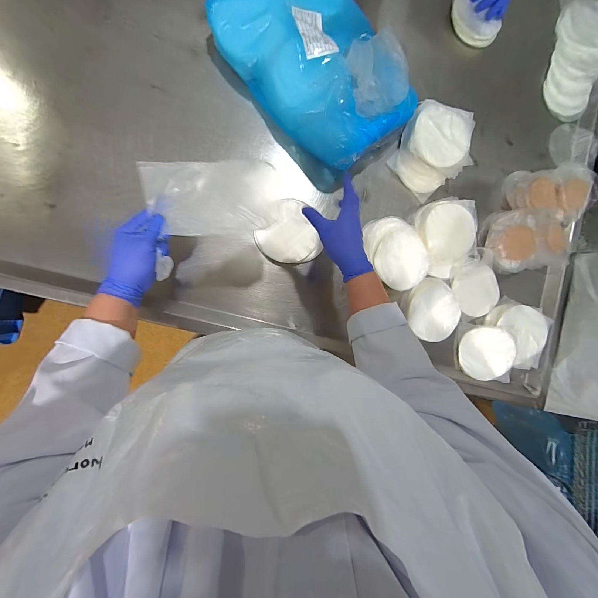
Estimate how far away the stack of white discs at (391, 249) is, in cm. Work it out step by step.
Endpoints: (377, 219), (414, 287)
True size ≈ 16.8 cm
Size in the image = √((414 - 377)² + (287 - 219)²) = 77 px
Focal length ≈ 270 px
Depth = focal length × true size / size in the image = 270 × 16.8 / 77 = 58.9 cm
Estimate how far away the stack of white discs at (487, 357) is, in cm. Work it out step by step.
Endpoints: (457, 353), (516, 353)
True size ≈ 13.7 cm
Size in the image = 516 - 457 = 59 px
Depth = focal length × true size / size in the image = 270 × 13.7 / 59 = 62.7 cm
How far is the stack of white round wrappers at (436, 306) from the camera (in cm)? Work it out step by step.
Endpoints: (433, 277), (433, 342)
True size ≈ 14.4 cm
Size in the image = 342 - 277 = 65 px
Depth = focal length × true size / size in the image = 270 × 14.4 / 65 = 59.8 cm
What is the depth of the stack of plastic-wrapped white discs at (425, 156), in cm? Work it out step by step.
Endpoints: (472, 113), (419, 200)
True size ≈ 22.3 cm
Size in the image = √((472 - 419)² + (200 - 113)²) = 102 px
Depth = focal length × true size / size in the image = 270 × 22.3 / 102 = 59.0 cm
